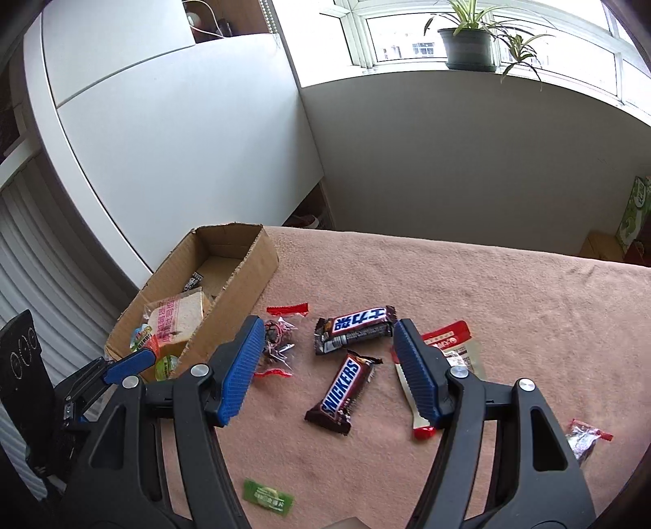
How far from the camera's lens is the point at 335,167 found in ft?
2.59

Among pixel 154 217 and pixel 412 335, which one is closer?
pixel 412 335

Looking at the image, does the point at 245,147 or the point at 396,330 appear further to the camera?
the point at 245,147

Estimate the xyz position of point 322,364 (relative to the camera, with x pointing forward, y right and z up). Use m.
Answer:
(0.227, -0.004, -0.105)

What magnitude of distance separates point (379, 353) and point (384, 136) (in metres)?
0.62

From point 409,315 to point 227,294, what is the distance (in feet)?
0.63

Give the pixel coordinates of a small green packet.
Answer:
(269, 497)

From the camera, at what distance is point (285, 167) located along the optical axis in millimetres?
652

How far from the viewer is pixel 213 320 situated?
233mm

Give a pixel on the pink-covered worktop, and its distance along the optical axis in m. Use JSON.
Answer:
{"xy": [468, 285], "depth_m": 0.243}

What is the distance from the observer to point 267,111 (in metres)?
0.55

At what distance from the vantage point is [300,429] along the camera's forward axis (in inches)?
7.13

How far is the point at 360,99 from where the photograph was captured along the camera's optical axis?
0.59 m

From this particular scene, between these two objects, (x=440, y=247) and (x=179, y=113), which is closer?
(x=440, y=247)

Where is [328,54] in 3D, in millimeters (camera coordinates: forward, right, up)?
(718, 7, 765)

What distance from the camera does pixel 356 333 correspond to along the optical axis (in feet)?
0.74

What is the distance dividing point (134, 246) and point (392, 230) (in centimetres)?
78.8

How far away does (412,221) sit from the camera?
2.660 feet

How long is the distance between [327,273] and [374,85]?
0.55m

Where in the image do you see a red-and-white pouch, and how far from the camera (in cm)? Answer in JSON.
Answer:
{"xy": [451, 346], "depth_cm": 20.0}
